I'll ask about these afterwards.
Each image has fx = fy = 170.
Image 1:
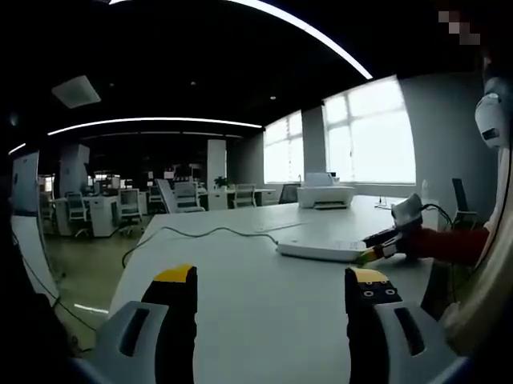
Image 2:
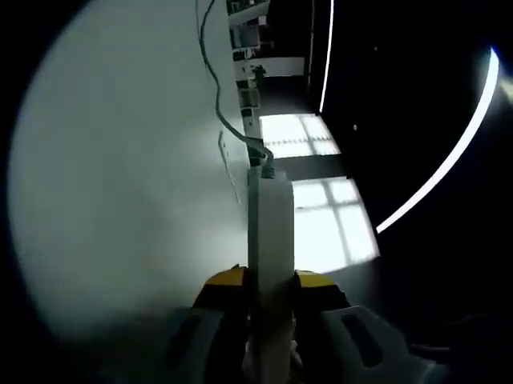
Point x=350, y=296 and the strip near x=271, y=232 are 2.94 meters apart.
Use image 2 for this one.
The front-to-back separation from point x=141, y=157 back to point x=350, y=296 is 2.00 meters.
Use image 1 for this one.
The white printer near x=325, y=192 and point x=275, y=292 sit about 1.01 meters from each other.
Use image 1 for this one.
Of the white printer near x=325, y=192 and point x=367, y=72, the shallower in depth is the white printer near x=325, y=192.
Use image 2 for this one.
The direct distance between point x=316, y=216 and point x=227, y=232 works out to 2.69 meters.
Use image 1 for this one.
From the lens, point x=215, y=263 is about 0.37 meters away.
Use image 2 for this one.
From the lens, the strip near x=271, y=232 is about 0.10 meters away.
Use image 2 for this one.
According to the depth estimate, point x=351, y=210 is 2.88 meters from the camera.
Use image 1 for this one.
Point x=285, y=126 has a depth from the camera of 4.19 meters.
